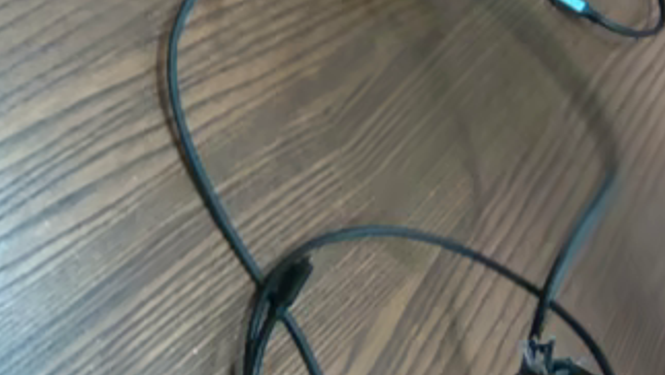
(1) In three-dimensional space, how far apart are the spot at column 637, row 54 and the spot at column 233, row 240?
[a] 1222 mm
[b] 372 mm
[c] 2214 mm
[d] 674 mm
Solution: b
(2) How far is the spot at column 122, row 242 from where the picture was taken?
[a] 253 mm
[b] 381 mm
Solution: a
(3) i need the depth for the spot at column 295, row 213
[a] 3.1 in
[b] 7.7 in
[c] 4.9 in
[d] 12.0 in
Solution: d
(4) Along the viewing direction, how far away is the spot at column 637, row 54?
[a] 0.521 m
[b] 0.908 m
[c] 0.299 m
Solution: a
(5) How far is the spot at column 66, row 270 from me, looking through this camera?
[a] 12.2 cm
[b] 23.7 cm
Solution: b
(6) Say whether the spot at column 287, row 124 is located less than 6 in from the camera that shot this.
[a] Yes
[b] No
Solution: b
